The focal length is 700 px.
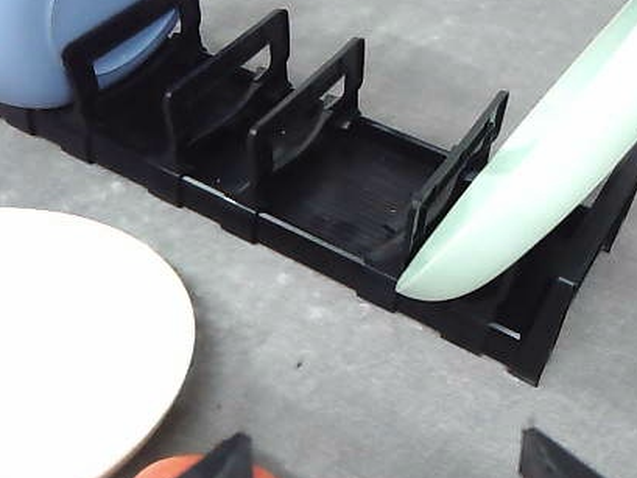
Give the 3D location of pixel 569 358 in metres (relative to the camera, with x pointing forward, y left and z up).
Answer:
(0.347, -0.128, -0.061)

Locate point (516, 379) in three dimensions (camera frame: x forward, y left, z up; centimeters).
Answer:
(34.0, -9.8, -7.0)

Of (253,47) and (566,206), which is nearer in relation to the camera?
(566,206)

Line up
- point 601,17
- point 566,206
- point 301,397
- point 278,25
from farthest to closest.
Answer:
point 601,17 → point 278,25 → point 301,397 → point 566,206

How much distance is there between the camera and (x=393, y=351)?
0.35m

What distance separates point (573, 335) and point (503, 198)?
6.10 inches

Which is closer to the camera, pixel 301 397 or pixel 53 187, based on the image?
pixel 301 397

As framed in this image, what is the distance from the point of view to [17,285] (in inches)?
15.47

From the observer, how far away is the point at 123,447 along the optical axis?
12.14 inches

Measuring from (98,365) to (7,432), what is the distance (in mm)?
49

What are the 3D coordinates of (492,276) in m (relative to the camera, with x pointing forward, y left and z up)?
(0.269, -0.068, -0.014)

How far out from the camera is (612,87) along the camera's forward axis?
221mm

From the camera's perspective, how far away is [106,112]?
448 millimetres

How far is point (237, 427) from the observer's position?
33.0cm

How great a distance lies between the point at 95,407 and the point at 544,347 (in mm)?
210

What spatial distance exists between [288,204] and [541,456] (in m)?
0.32

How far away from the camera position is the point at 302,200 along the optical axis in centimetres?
42.3

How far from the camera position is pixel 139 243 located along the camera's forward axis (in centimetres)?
37.5

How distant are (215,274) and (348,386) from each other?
102 millimetres

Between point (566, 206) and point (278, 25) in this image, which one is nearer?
point (566, 206)

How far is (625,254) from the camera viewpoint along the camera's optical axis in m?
0.39

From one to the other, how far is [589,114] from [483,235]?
5.4 centimetres

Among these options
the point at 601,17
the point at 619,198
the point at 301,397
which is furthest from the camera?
the point at 601,17
